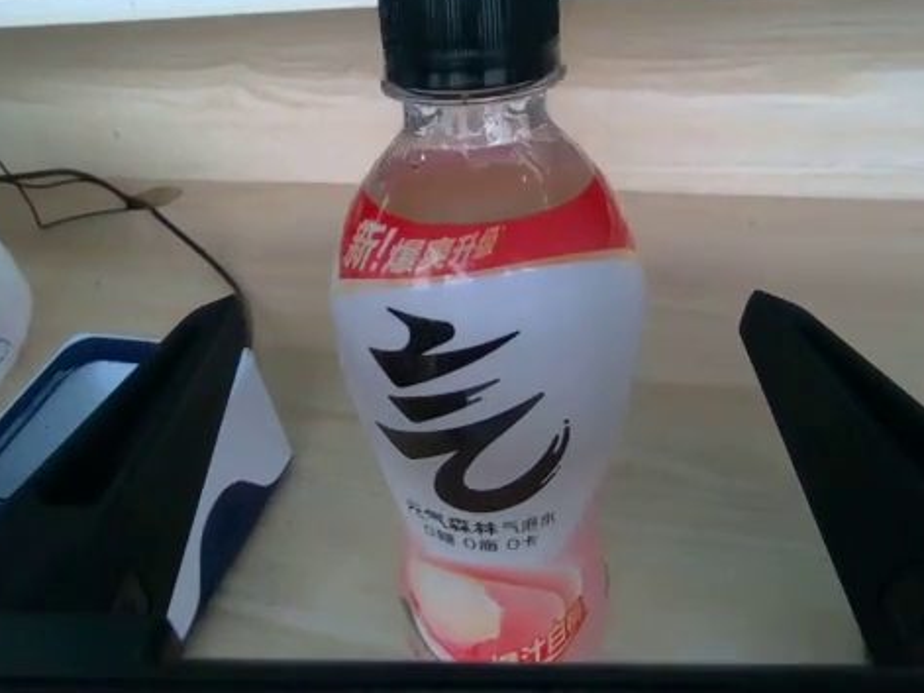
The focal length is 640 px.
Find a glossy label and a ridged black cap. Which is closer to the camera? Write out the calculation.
Glossy label: pixel (483, 438), depth: about 12.2 cm
Ridged black cap: pixel (469, 30), depth: about 9.8 cm
Depths: 9.8 < 12.2
Answer: ridged black cap
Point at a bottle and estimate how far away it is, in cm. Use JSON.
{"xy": [483, 242], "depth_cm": 10.8}
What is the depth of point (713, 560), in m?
0.215
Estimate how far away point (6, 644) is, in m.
0.059
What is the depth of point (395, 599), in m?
0.222
